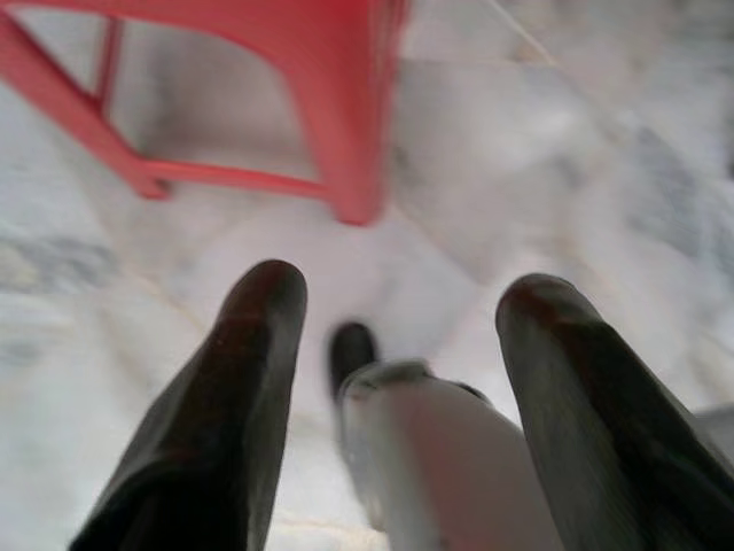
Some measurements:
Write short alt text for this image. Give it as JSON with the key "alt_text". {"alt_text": "Blurry downward view of two dark gripper fingers above a pale marble-look floor, with the legs of a red stool at the top and a dark shoe below light trousers between the fingers."}
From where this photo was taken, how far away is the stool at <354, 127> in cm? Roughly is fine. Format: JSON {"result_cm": 33}
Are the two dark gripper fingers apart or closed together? The two gripper fingers are apart, with a clear gap between them.
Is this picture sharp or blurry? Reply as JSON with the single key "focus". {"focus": "blurry"}
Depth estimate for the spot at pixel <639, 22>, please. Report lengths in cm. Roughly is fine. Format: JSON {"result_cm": 80}
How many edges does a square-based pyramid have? Eight edges
